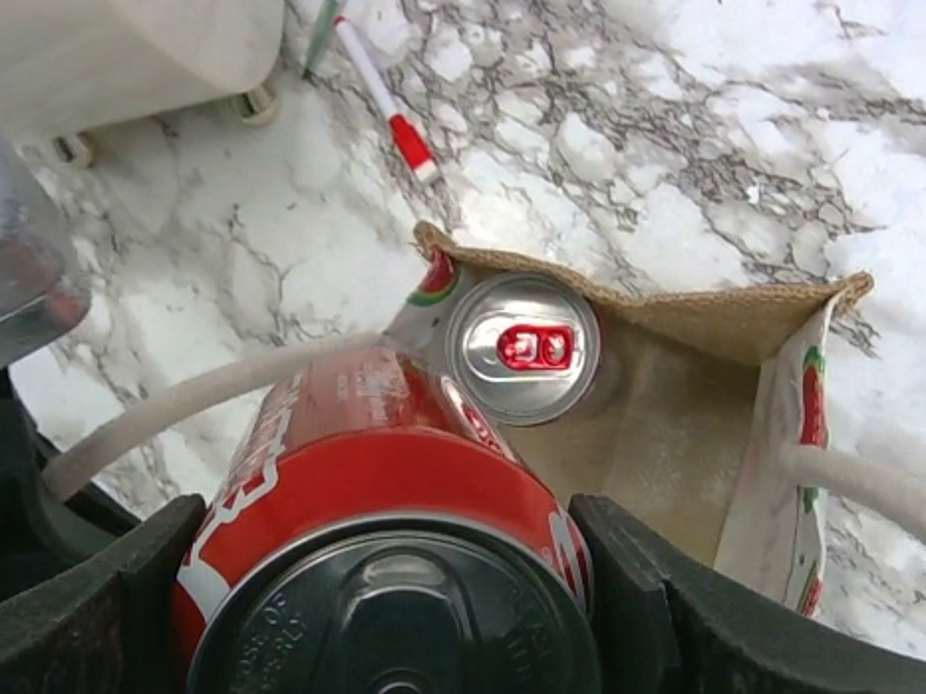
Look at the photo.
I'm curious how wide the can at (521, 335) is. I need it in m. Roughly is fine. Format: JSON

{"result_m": 0.05}

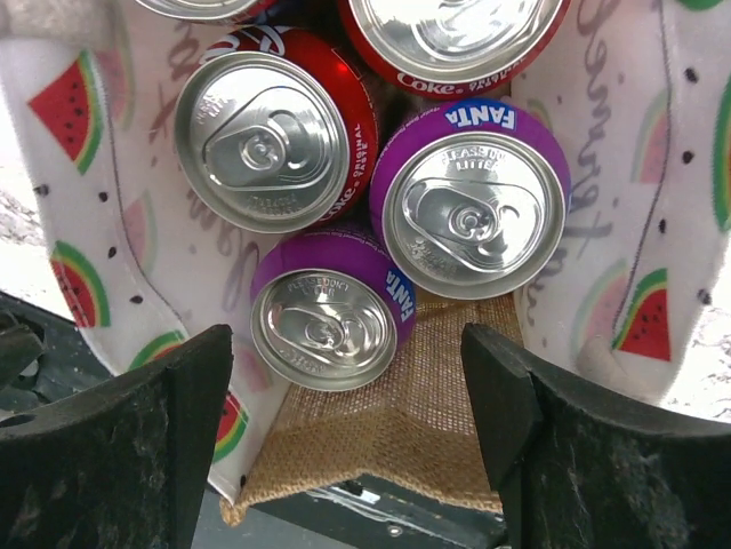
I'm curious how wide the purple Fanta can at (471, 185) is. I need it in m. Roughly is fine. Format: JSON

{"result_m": 0.06}

